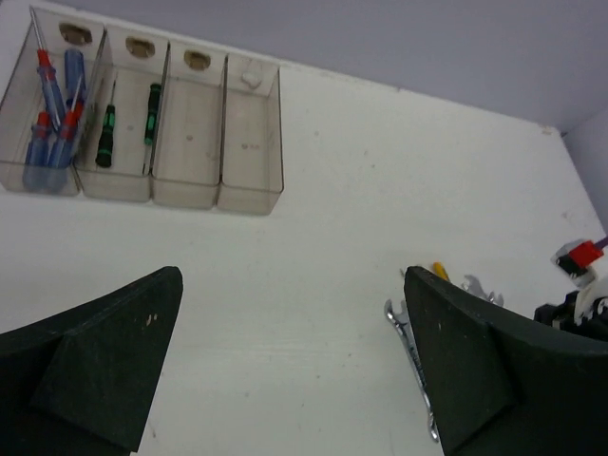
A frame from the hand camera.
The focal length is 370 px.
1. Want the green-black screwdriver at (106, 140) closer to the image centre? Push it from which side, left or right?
left
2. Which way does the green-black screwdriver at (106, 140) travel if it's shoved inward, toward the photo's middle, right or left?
right
